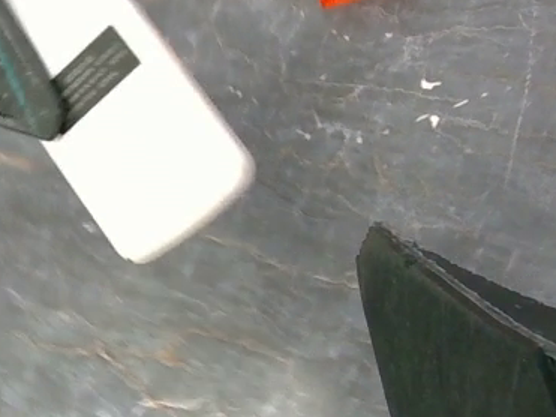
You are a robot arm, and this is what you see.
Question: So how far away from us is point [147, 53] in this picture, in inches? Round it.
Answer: Roughly 8 inches from the viewpoint.

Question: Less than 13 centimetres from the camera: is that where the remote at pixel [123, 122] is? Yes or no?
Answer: no

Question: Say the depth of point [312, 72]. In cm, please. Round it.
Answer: 42 centimetres.

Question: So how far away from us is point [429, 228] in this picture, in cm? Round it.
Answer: Roughly 35 centimetres from the viewpoint.

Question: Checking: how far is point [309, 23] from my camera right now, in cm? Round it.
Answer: Point [309, 23] sits about 44 centimetres away.

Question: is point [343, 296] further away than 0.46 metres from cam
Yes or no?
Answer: no

